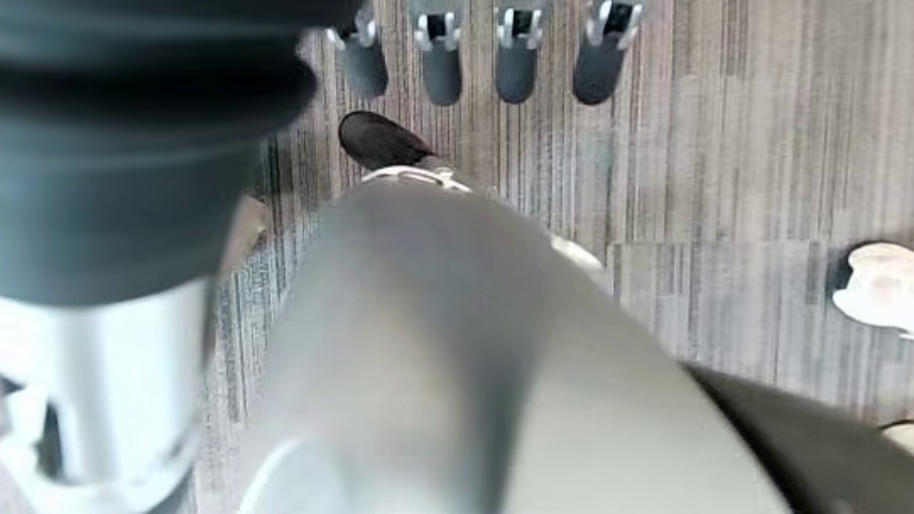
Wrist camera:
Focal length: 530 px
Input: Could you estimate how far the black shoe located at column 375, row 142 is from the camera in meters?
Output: The black shoe located at column 375, row 142 sits about 0.58 metres away.
